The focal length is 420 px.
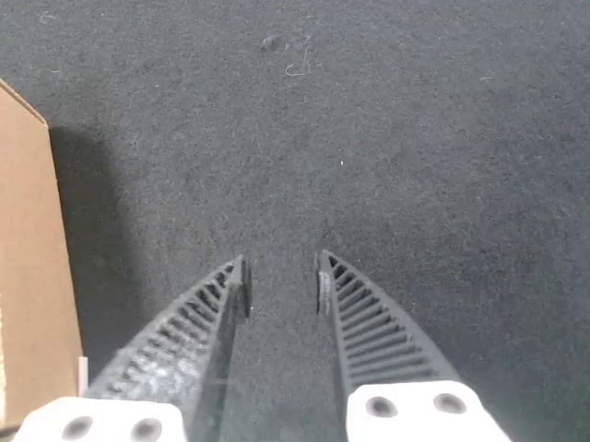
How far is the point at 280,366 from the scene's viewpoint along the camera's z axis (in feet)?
0.625

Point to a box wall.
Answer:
(28, 259)

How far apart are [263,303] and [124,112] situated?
0.132 m

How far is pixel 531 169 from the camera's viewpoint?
0.208 m

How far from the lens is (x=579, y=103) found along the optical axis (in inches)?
8.48

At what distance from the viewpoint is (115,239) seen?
0.698 ft

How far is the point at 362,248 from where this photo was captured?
20.1cm

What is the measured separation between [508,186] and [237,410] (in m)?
0.166

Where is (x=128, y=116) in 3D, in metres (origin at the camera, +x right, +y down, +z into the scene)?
(-0.090, -0.055, 0.233)

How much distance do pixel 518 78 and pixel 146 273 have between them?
0.713 ft

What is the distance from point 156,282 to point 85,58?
14.4 centimetres

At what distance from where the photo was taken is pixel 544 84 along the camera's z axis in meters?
0.220

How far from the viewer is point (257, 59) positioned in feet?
0.780

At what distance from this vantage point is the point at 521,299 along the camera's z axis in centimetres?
19.0

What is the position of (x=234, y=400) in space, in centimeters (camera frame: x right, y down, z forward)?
(-2.4, 8.2, 18.7)
